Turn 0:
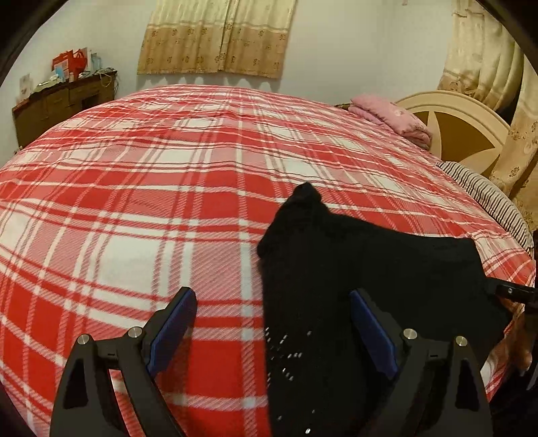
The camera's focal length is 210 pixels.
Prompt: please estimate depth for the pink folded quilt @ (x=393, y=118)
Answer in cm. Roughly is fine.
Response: 93

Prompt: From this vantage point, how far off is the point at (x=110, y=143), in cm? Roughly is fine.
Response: 22

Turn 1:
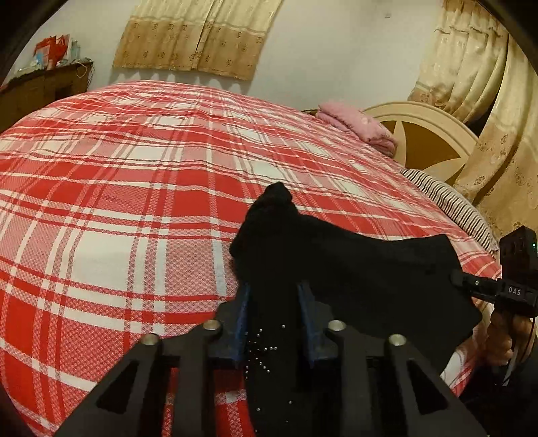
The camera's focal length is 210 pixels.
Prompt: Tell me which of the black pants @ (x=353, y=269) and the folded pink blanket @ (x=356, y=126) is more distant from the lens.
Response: folded pink blanket

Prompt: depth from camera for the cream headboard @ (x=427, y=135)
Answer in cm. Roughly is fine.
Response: 98

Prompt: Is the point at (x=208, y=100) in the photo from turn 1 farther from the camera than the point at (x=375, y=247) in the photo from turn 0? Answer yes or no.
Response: Yes

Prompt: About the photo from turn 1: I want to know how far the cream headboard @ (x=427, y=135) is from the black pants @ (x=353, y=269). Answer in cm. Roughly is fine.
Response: 146

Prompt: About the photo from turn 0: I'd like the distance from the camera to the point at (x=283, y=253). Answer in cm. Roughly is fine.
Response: 13

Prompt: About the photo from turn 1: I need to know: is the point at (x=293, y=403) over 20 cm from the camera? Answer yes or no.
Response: No

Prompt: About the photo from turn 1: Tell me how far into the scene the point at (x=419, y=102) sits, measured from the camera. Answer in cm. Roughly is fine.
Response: 98

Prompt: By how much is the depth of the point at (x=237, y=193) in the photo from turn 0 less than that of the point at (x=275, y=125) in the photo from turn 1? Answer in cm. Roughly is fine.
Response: 35

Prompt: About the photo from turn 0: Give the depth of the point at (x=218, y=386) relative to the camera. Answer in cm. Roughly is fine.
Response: 8

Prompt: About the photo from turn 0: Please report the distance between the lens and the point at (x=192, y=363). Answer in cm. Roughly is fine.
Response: 9

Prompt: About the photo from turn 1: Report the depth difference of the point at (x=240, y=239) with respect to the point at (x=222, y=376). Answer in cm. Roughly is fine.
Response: 4

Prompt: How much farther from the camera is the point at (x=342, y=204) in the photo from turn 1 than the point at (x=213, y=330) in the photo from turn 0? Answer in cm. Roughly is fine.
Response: 17

